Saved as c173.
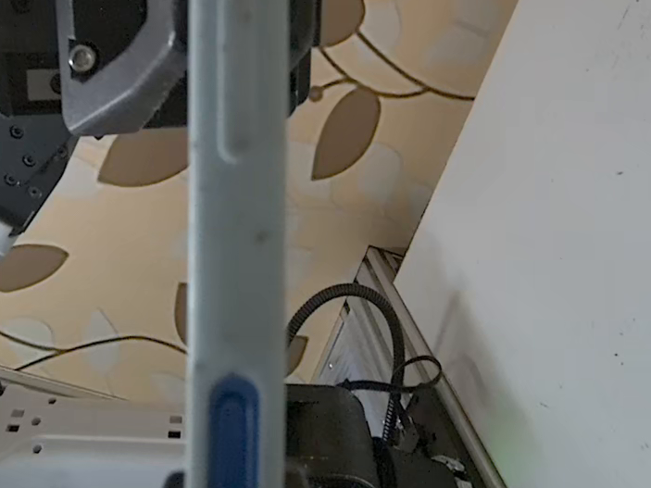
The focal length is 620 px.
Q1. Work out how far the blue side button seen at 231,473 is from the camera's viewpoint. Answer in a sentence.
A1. Looking through the camera, the blue side button seen at 231,473 is about 7.1 cm away.

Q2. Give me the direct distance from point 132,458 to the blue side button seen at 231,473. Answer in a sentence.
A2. The distance separating point 132,458 and the blue side button seen at 231,473 is roughly 37.3 cm.

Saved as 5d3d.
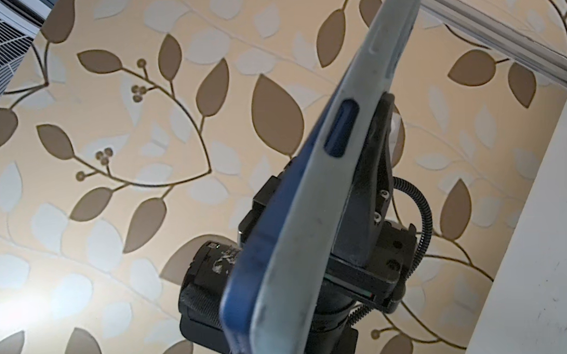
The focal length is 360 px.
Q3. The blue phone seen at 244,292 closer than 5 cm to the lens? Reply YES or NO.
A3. NO

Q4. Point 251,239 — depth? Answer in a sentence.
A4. The distance from the camera to point 251,239 is 8.6 cm.

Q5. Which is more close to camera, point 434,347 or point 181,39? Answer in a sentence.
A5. From the camera's viewpoint, the closer of point 434,347 and point 181,39 is point 434,347.

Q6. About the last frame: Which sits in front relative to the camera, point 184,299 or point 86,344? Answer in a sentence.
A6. Between point 184,299 and point 86,344, the lens is nearest to point 184,299.

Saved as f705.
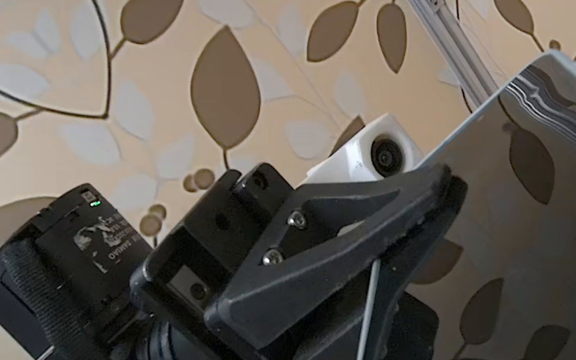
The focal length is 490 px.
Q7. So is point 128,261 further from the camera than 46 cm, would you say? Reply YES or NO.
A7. NO

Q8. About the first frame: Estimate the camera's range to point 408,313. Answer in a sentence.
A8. The distance between the lens and point 408,313 is 63.5 cm.

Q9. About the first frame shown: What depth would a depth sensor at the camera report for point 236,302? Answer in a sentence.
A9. In camera coordinates, point 236,302 has a depth of 6.8 cm.

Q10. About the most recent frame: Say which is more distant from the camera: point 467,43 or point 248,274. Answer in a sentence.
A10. Between point 467,43 and point 248,274, the greater distance from the camera belongs to point 467,43.

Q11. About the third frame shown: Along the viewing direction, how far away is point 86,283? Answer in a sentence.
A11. The z-distance from the camera to point 86,283 is 24.6 cm.

